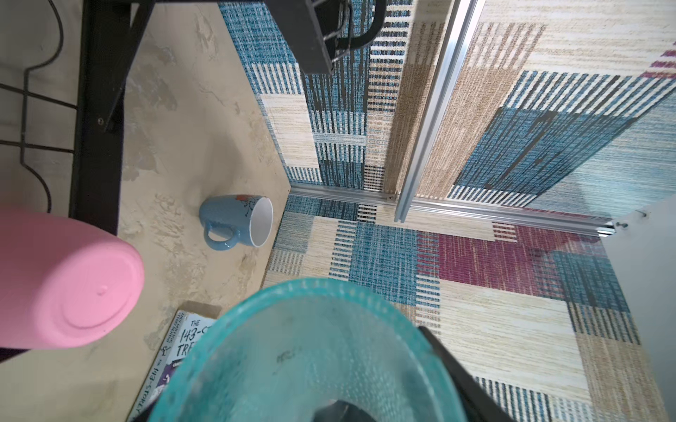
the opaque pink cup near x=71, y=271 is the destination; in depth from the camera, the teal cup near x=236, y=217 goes closer
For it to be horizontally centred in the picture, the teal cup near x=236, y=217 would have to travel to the right.
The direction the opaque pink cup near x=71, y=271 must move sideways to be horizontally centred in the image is right.
